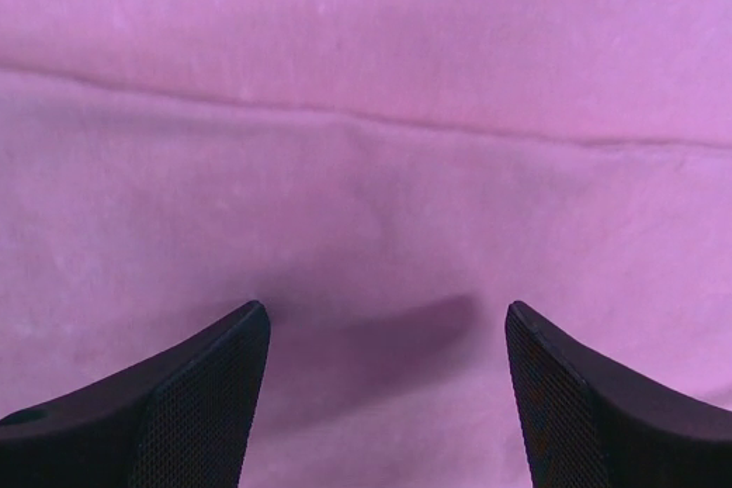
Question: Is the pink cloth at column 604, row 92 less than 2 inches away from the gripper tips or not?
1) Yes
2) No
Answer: 2

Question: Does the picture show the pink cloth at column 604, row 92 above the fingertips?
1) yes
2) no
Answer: 1

